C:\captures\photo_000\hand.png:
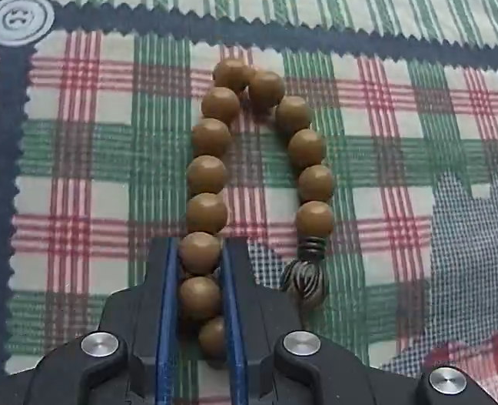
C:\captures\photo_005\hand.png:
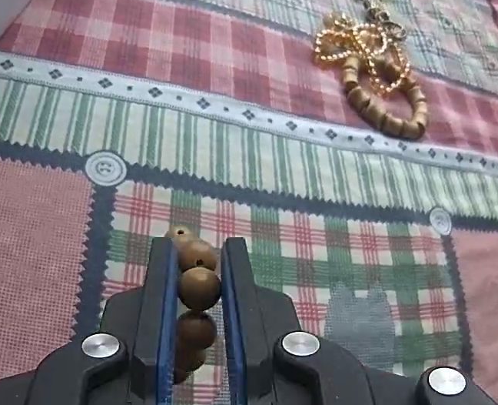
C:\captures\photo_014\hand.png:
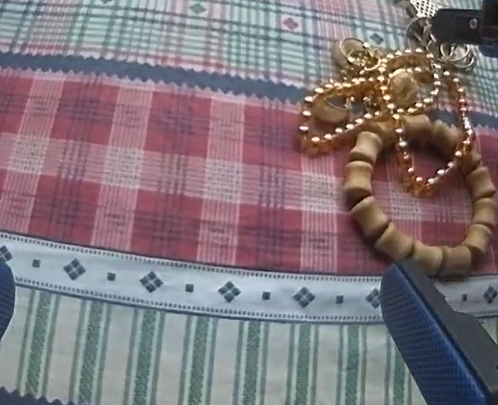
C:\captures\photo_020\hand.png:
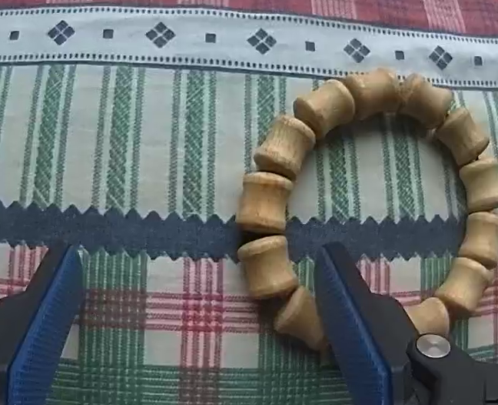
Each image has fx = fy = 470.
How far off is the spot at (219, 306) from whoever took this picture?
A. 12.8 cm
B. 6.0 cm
A.
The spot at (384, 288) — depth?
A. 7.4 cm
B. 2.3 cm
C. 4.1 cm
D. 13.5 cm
D.
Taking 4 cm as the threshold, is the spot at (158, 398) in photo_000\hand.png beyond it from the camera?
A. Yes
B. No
A.
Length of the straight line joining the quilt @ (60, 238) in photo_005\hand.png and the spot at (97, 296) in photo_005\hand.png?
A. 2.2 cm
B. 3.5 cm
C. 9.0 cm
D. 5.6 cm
B.
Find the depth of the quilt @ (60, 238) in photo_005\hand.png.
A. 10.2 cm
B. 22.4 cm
B.
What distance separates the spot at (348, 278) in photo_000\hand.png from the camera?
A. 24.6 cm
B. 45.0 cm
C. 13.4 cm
C.
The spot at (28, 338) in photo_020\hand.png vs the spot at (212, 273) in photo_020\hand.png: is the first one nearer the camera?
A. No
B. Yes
B.
